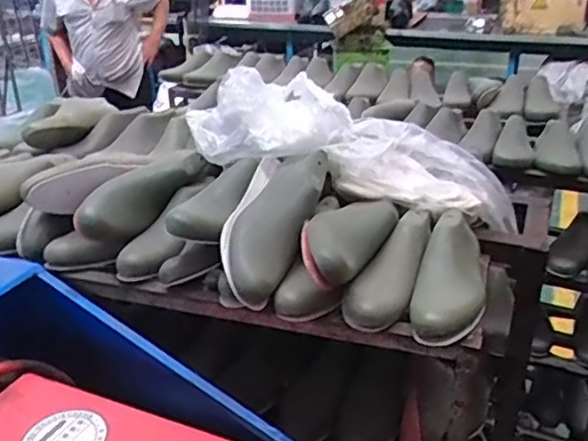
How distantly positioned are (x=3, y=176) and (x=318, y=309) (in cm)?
60.6

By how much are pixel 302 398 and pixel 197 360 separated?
198 mm

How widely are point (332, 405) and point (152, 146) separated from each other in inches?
27.84

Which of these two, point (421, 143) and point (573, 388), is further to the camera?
point (573, 388)

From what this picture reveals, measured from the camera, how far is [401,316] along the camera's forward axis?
0.835m

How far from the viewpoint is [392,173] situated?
1005 mm

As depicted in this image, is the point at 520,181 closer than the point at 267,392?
No

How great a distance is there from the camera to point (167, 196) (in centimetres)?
105.6

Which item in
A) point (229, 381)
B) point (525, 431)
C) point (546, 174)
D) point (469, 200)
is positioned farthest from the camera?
point (525, 431)

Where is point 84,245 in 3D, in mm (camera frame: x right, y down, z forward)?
(-320, 39, 960)

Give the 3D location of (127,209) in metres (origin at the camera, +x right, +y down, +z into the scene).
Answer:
(-0.263, -0.018, 0.994)

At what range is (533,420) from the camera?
1.630 m

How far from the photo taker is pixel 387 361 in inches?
41.18

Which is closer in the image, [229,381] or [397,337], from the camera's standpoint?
[397,337]

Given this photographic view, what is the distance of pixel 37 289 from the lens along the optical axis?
0.950 m

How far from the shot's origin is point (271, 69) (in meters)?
2.202

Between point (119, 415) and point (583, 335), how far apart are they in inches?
49.56

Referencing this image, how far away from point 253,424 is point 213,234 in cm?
27.1

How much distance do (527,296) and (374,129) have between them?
597 millimetres

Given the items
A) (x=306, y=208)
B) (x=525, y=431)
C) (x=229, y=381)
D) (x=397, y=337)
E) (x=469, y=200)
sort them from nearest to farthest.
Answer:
(x=397, y=337) < (x=306, y=208) < (x=469, y=200) < (x=229, y=381) < (x=525, y=431)

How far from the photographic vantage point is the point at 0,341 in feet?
3.129

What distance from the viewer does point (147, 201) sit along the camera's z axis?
1.025 metres

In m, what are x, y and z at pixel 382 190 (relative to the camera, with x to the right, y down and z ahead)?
(0.141, -0.048, 1.005)
